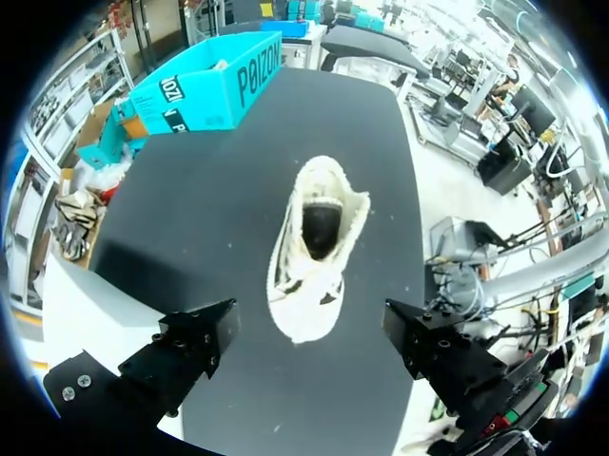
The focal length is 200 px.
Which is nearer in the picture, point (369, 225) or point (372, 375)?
point (372, 375)

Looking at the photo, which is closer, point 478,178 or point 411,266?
point 411,266

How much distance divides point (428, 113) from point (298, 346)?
8.325ft

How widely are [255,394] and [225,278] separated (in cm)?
17.9

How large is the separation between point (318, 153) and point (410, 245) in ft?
0.81

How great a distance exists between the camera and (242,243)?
29.2cm

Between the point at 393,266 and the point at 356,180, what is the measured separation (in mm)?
170

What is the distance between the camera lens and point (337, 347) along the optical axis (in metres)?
0.25

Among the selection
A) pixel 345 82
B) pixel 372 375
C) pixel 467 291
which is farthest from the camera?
pixel 467 291

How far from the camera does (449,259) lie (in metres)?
0.87

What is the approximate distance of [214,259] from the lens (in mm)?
277

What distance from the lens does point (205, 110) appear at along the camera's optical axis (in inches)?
12.43

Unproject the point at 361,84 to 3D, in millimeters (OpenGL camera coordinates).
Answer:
(181, 525, -548)

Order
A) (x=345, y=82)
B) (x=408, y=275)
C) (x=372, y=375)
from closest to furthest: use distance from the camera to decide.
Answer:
(x=372, y=375) < (x=408, y=275) < (x=345, y=82)

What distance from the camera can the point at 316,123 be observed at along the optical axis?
0.41 m

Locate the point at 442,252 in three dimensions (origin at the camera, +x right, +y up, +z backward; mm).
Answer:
(688, -99, -882)

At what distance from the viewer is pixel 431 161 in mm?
1531

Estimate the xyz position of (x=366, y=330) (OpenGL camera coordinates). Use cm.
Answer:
(8.5, -14.3, -26.5)

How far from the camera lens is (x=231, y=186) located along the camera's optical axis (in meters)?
0.33

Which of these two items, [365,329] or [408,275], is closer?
[365,329]

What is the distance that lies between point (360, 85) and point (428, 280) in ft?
3.27

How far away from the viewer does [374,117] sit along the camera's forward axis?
0.46m

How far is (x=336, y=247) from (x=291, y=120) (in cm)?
34.3
